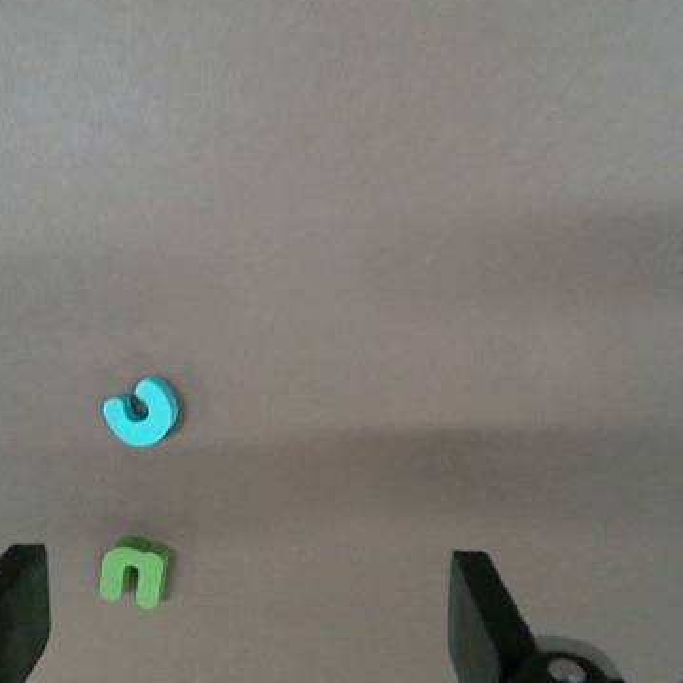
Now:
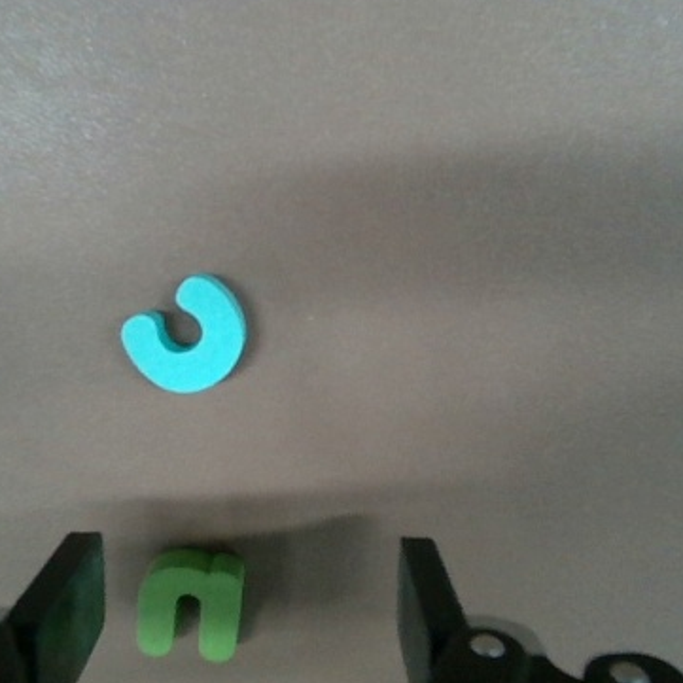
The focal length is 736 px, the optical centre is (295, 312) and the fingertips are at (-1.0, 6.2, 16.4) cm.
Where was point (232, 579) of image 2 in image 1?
[159, 559]
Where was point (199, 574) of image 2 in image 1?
[139, 553]
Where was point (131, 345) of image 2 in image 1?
[107, 413]
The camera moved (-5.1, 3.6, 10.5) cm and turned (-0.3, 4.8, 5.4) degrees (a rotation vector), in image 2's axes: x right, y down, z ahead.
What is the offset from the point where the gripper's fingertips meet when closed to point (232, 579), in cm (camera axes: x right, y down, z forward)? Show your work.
Same point in image 1: (159, 559)
Lens distortion: small
Corrected for the turn = (159, 559) rotated by (0.3, -4.8, -5.4) degrees = (119, 574)
Disparity in x = 119 - 232 = -113 px
Pixels from centre = 119 - 295 = -176 px
Depth = (focal length * move right - pixels from centre * move ahead) / disparity = (736 * (-5.1) - (-176) * 10.5) / (-113) = (-3753.6 - (-1848)) / (-113) = -1905.6 / (-113) = 16.9 cm
Right of the camera = (x - centre x) * depth / focal length = (232 - 295) * 16.9 / 736 = -1.4 cm
Down from the camera = (y - centre y) * depth / focal length = (579 - 312) * 16.9 / 736 = 6.1 cm
From the fingertips = (right, down, depth) - fingertips = (-1.4, 6.1, 16.9) - (-1.0, 6.2, 16.4) = (-0.4, -0.1, 0.5) cm
Between the fingers? yes
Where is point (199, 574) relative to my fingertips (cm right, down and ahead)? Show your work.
Same point in image 1: (139, 553)
Lens distortion: small
Corrected for the turn = (139, 553) rotated by (0.3, -4.8, -5.4) degrees = (98, 570)
Disparity in x = 98 - 199 = -101 px
Pixels from centre = 98 - 295 = -197 px
Depth = (focal length * move right - pixels from centre * move ahead) / disparity = (736 * (-5.1) - (-197) * 10.5) / (-101) = (-3753.6 - (-2068.5)) / (-101) = -1685.1 / (-101) = 16.7 cm
Right of the camera = (x - centre x) * depth / focal length = (199 - 295) * 16.7 / 736 = -2.2 cm
Down from the camera = (y - centre y) * depth / focal length = (574 - 312) * 16.7 / 736 = 5.9 cm
From the fingertips = (right, down, depth) - fingertips = (-2.2, 5.9, 16.7) - (-1.0, 6.2, 16.4) = (-1.2, -0.3, 0.3) cm
Between the fingers? yes
